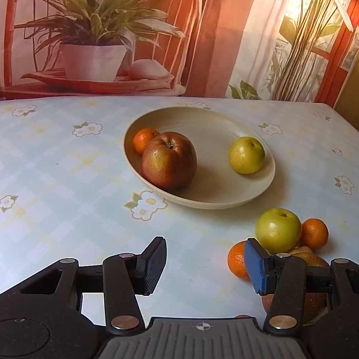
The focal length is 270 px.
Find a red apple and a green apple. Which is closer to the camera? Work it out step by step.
Red apple: pixel (170, 165), depth ≈ 26.3 cm
Green apple: pixel (245, 155), depth ≈ 32.2 cm
Depths: 26.3 < 32.2
Closer: red apple
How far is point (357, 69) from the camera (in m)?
0.67
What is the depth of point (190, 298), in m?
0.22
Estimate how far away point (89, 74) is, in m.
0.50
